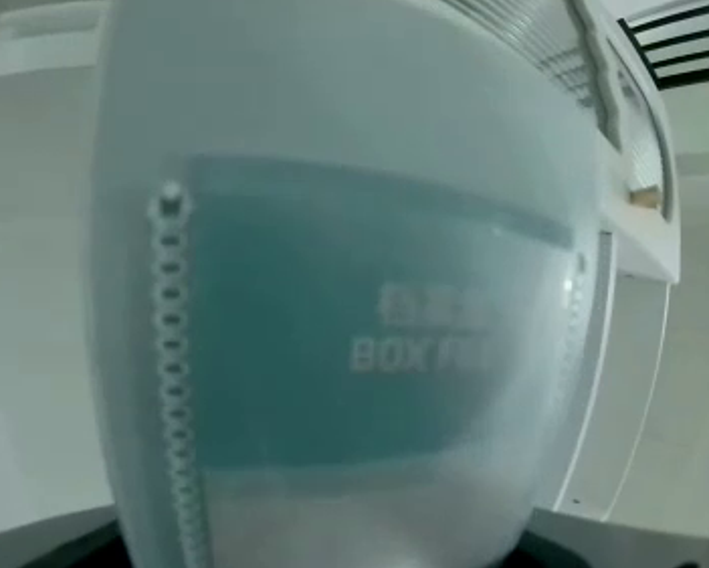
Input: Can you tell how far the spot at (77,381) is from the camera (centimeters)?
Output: 23.3 cm
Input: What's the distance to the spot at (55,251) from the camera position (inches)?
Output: 8.9 in
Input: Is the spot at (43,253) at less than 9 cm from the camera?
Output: no
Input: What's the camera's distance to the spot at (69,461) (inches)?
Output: 8.5 in
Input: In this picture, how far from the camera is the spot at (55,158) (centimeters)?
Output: 22.6 cm
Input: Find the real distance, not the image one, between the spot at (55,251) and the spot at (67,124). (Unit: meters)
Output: 0.140 m
